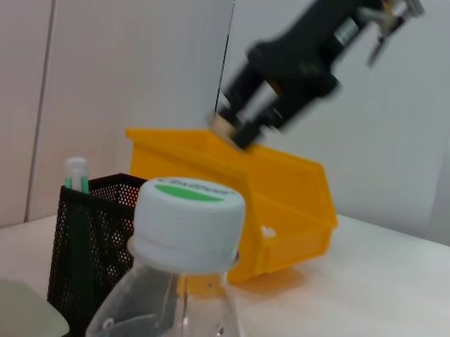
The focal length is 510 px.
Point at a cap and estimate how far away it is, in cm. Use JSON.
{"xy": [189, 220], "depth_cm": 12.9}
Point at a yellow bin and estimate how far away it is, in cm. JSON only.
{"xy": [291, 220], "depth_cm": 62.8}
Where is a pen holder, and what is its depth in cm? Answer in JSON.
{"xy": [91, 260], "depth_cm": 36.3}
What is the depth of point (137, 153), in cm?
55.7
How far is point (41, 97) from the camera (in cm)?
57.5
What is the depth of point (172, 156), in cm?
52.4
